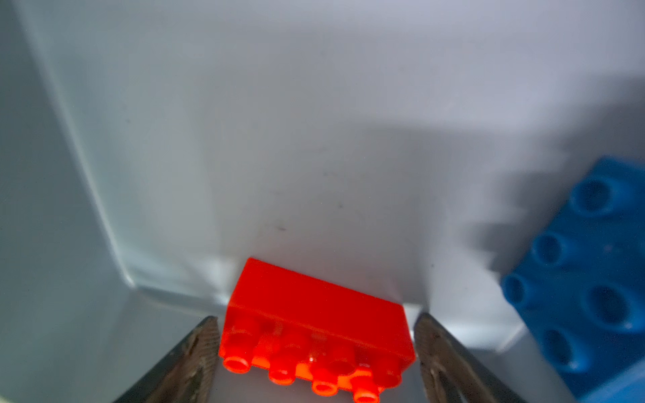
Looking through the camera, point x=342, y=178 is about 67 millimetres away.
In this image, the depth of point x=382, y=180 is roughly 66 millimetres.
The estimated depth of point x=246, y=230 from the camera is 80 millimetres.
The estimated distance from point x=244, y=155 to point x=382, y=180 is 41 millimetres.
The estimated distance from point x=407, y=195 to point x=342, y=178 is 20 millimetres.
distance from point x=67, y=160 to point x=434, y=328 is roughly 131 millimetres
